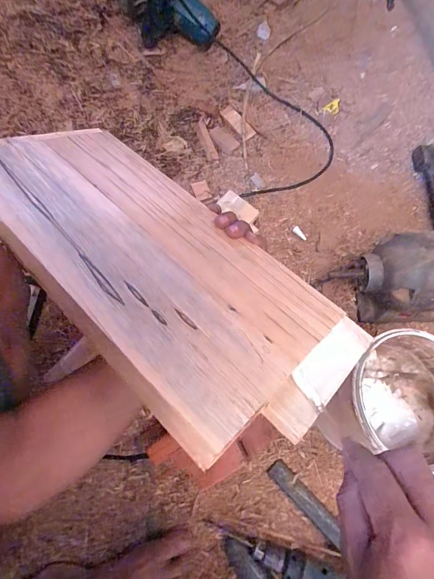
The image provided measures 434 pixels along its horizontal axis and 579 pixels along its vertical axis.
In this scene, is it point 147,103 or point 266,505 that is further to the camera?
point 147,103

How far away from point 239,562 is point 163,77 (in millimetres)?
1070

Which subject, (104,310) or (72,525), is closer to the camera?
(104,310)

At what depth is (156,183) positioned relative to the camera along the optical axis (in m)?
0.42

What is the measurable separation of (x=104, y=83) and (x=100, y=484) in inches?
36.11

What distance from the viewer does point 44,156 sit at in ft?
1.36

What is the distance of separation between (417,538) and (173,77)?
105.5 centimetres

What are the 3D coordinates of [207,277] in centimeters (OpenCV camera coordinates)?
(-0.9, -1.2, 33.5)

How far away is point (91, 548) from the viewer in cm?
53.2

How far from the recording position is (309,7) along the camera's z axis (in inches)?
43.67

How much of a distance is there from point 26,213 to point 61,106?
0.66 m

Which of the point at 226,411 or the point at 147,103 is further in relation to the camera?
the point at 147,103

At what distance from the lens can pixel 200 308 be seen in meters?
0.30

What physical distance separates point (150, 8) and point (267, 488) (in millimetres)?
1130

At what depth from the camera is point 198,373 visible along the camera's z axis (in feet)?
0.85

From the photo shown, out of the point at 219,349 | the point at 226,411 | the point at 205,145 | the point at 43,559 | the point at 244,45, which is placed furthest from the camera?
the point at 244,45

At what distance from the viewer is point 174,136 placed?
83.4 centimetres

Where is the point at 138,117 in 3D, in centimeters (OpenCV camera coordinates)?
(-19.2, -42.0, 84.0)

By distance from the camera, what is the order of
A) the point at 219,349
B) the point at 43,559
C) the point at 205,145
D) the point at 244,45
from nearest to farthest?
the point at 219,349 → the point at 43,559 → the point at 205,145 → the point at 244,45

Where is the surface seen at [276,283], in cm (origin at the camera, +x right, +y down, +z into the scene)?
(6.2, -0.6, 35.1)

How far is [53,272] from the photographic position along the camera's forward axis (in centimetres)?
29.6

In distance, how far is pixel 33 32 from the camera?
0.87 metres

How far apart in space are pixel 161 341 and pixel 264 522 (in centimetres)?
44.1
